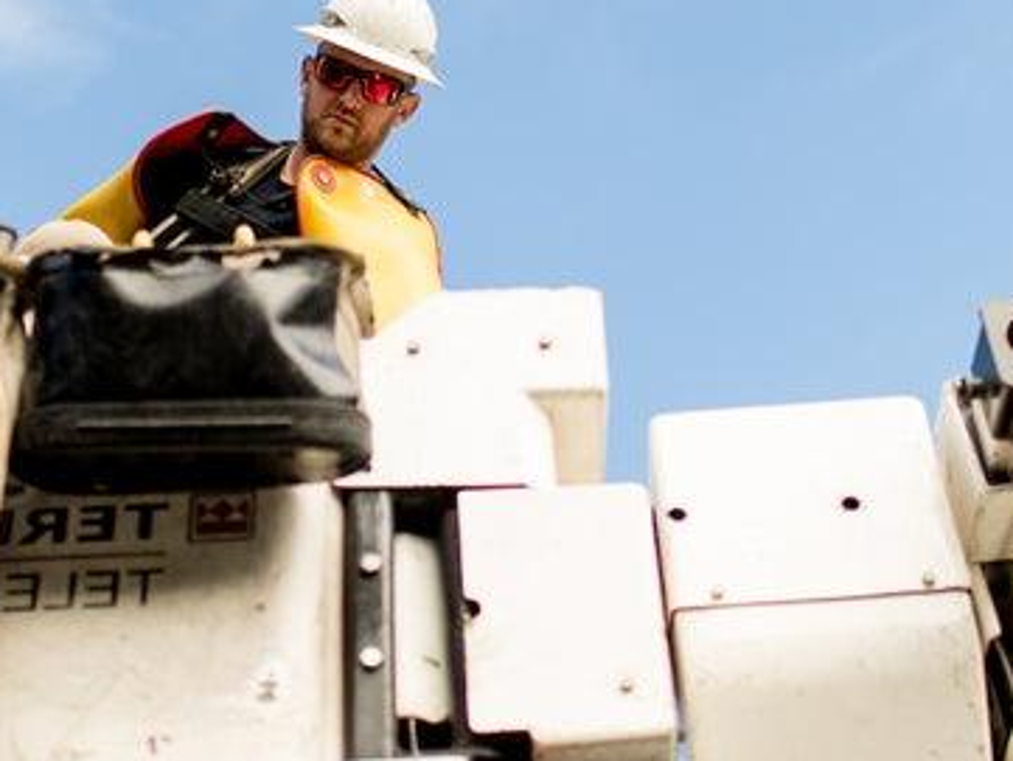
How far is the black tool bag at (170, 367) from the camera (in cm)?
213.3
